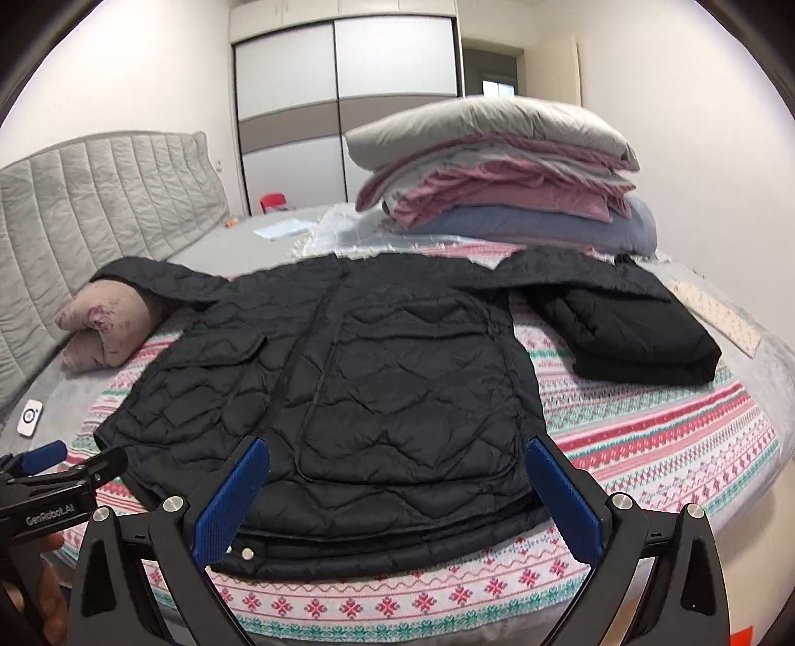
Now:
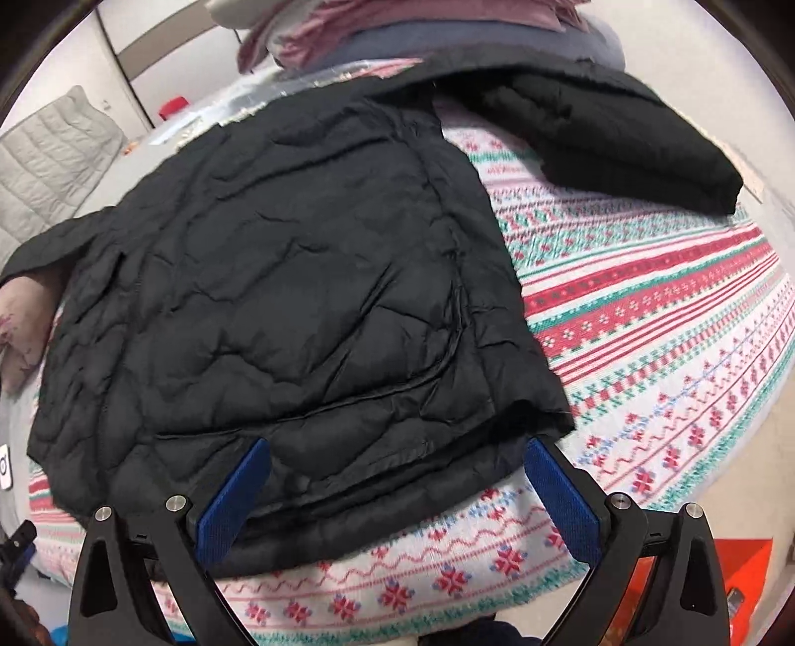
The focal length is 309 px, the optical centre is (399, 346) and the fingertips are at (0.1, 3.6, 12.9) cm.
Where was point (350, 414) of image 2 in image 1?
[457, 488]
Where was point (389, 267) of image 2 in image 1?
[485, 420]
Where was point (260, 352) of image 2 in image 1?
[409, 448]
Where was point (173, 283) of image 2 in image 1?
[324, 385]
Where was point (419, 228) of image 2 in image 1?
[501, 401]
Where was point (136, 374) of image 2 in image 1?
[285, 435]
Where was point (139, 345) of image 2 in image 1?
[288, 416]
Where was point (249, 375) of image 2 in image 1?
[400, 459]
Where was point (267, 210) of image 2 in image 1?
[404, 363]
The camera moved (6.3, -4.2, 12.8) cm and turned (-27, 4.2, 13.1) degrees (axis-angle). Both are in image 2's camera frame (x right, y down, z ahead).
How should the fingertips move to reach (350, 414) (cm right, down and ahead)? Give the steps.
Match in image 1: (457, 488)
Lens distortion: too large to triangulate
Depth by eye ≈ 13.0 cm
Right of the camera = (x - centre x) * depth / focal length = (350 - 399) * 13.0 / 309 = -2.1 cm
Down from the camera = (y - centre y) * depth / focal length = (414 - 346) * 13.0 / 309 = 2.9 cm
From the fingertips = (right, down, depth) - fingertips = (-2.1, 2.9, 13.0) - (0.1, 3.6, 12.9) = (-2.2, -0.7, 0.1) cm
Is that point where the fingertips would close? maybe
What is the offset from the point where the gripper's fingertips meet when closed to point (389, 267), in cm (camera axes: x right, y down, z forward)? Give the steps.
Match in image 1: (485, 420)
Lens distortion: too large to triangulate
Depth by eye ≈ 15.1 cm
Right of the camera = (x - centre x) * depth / focal length = (389 - 399) * 15.1 / 309 = -0.5 cm
Down from the camera = (y - centre y) * depth / focal length = (267 - 346) * 15.1 / 309 = -3.9 cm
From the fingertips = (right, down, depth) - fingertips = (-0.5, -3.9, 15.1) - (0.1, 3.6, 12.9) = (-0.6, -7.5, 2.2) cm
Is that point where the fingertips would close? no
